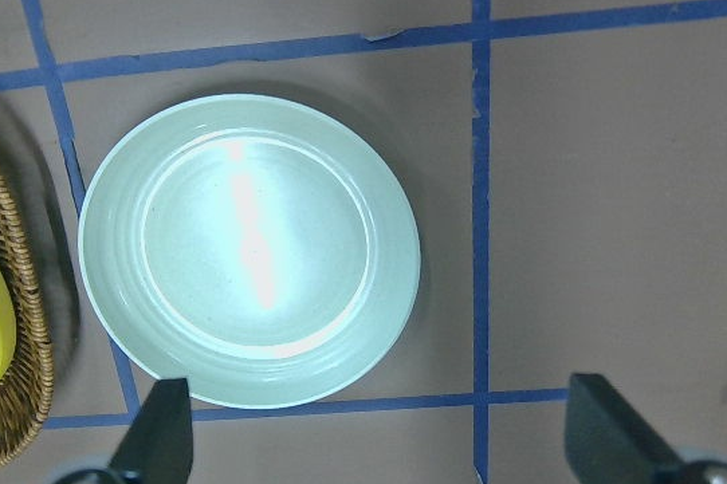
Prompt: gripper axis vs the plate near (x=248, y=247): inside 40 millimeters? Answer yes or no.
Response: No.

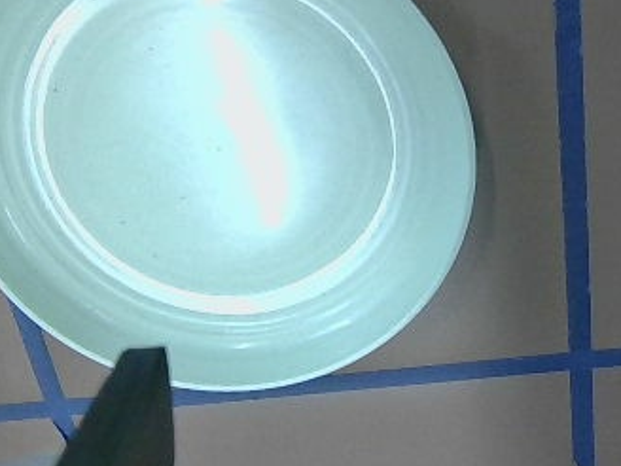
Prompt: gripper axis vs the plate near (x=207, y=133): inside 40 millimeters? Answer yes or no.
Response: No.

